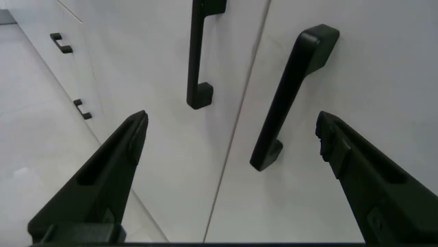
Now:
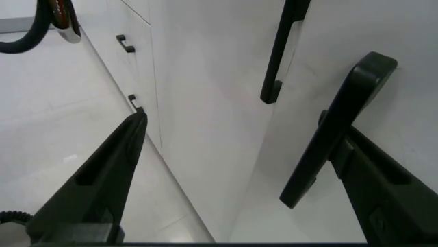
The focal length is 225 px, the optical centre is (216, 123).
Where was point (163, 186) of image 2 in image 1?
hidden
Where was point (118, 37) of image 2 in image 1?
[52, 35]
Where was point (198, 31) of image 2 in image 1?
[125, 28]
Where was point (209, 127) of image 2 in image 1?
[151, 133]
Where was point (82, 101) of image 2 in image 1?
[22, 108]
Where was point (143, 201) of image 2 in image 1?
hidden
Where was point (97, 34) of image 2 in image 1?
[35, 33]
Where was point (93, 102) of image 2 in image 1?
[36, 109]
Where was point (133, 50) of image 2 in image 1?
[71, 50]
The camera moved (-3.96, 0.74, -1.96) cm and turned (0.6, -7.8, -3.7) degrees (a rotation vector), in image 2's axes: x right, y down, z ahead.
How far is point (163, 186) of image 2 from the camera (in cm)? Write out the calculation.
Match in image 1: hidden, so can't triangulate
Depth ≈ 78.2 cm
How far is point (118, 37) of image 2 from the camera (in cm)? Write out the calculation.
Match in image 1: (52, 35)
Lens distortion: small
With the camera's turn undone = (52, 35) rotated by (-0.6, 7.8, 3.7) degrees = (101, 36)
Disparity in x = 101 - 118 = -17 px
Pixels from centre = 101 - 216 = -115 px
Depth = (focal length · move right - pixels from centre · move ahead) / disparity = (225 · (-3.96) - (-115) · (-1.96)) / (-17) = (-891 - 225.4) / (-17) = -1116.4 / (-17) = 65.7 cm
